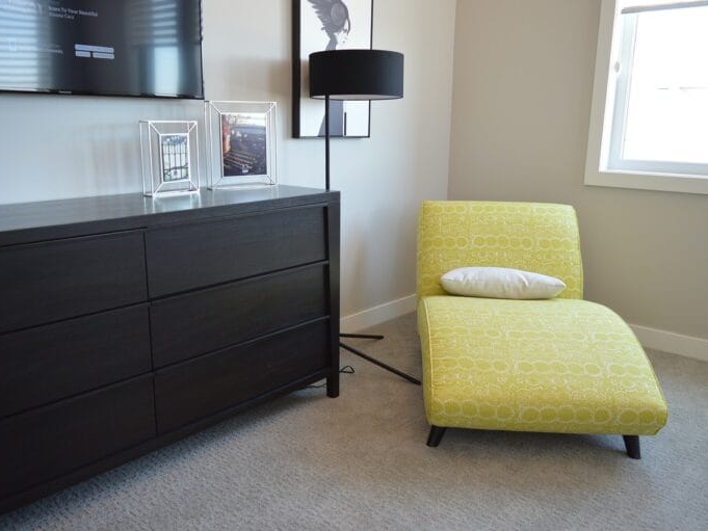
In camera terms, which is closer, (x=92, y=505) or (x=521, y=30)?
(x=92, y=505)

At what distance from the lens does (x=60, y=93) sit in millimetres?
1943

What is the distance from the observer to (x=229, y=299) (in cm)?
206

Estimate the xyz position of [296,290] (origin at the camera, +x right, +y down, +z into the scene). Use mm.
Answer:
(-217, 95, 2311)

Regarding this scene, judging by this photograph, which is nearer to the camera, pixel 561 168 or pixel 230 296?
pixel 230 296

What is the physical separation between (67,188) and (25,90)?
34 cm

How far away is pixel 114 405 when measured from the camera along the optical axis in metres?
1.81

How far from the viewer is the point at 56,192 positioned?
204 centimetres

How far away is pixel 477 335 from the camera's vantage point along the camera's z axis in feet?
7.44

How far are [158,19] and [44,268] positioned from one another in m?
1.04

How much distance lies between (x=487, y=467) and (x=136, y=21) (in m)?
1.92

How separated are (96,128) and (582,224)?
2.48 metres

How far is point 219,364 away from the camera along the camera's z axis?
82.2 inches

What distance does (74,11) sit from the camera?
6.29 ft

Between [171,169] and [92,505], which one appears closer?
[92,505]

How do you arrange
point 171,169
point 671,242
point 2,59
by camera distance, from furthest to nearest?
point 671,242 → point 171,169 → point 2,59

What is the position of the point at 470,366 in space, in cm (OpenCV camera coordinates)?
(40, 35, 210)

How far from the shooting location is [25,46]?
1.84m

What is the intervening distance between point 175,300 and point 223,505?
0.64 m

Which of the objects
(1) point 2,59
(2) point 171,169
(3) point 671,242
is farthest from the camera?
(3) point 671,242

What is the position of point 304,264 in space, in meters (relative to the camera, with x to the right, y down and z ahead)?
(-0.19, 0.00, 2.31)

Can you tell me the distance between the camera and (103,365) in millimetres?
1755

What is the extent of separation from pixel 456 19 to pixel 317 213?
1966mm
